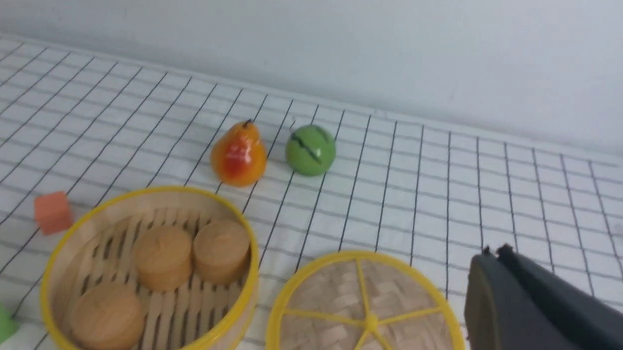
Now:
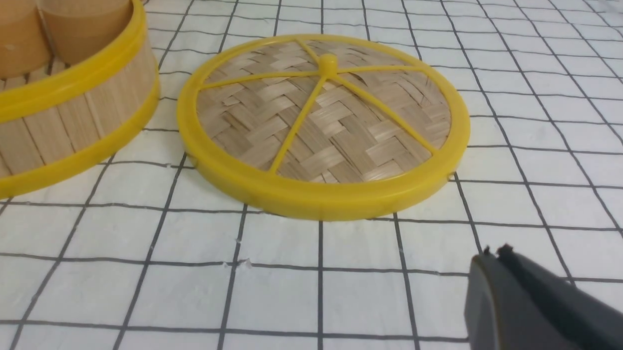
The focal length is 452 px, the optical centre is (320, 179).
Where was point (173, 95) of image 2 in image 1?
[265, 304]
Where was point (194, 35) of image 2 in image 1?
[285, 232]
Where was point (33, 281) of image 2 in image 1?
out of view
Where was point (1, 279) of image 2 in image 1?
out of view
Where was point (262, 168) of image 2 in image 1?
out of view
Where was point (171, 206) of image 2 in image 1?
out of view
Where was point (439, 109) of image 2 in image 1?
out of view
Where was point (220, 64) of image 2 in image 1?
[300, 284]
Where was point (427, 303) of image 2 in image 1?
out of view
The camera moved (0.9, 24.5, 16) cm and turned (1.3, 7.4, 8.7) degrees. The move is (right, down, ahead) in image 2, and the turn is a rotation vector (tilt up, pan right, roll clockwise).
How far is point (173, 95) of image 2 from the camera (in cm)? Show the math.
In image 1: (265, 304)
Lens distortion: small
Corrected for the turn = (265, 304) rotated by (-1.3, -7.4, -8.7) degrees = (225, 330)
Parallax in y = 330 - 95 = 235 px
Pixels from centre = 330 - 179 = 151 px
Depth = (focal length * move down - pixels from centre * move ahead) / parallax = (452 * 24.5 - 151 * 16) / 235 = (11074 - 2416) / 235 = 8658 / 235 = 36.8 cm
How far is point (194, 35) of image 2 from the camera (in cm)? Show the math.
In image 1: (285, 232)
Lens distortion: small
Corrected for the turn = (285, 232) rotated by (-1.3, -7.4, -8.7) degrees = (235, 253)
Parallax in y = 253 - 35 = 218 px
Pixels from centre = 253 - 179 = 74 px
Depth = (focal length * move down - pixels from centre * move ahead) / parallax = (452 * 24.5 - 74 * 16) / 218 = (11074 - 1184) / 218 = 9890 / 218 = 45.4 cm
